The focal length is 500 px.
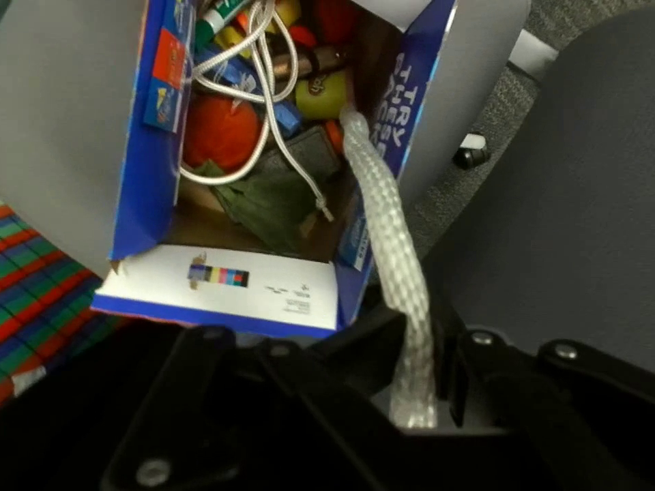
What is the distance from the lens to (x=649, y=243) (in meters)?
0.266

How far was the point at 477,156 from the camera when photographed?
3.248 ft

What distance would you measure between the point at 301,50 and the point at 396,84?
16.0 centimetres

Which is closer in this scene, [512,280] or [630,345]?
[630,345]

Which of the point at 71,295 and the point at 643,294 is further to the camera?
the point at 71,295

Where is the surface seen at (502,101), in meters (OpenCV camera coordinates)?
(0.350, -0.288, 1.015)

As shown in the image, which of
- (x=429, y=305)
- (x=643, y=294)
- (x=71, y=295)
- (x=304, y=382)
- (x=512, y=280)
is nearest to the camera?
(x=304, y=382)

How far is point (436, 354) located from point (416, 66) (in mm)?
205

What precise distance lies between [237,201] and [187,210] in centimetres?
4.7

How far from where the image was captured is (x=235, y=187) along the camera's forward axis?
44.9 centimetres

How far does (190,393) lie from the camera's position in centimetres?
10.2

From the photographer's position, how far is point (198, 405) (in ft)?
0.322

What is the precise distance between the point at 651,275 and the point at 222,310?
24.5 cm

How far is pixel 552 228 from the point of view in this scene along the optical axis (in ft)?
1.098

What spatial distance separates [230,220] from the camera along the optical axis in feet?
1.541

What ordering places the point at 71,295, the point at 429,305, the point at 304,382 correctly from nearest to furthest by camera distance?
the point at 304,382, the point at 429,305, the point at 71,295

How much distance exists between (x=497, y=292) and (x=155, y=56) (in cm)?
28.5

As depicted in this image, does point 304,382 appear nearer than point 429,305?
Yes

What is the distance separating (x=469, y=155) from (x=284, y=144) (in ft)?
2.058

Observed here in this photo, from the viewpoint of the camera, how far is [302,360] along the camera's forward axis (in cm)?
11.7

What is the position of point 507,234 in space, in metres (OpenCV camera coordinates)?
(0.137, -0.008, 0.386)

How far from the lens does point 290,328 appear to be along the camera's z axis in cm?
32.5

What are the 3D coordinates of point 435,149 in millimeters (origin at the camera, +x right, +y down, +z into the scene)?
(114, -102, 533)
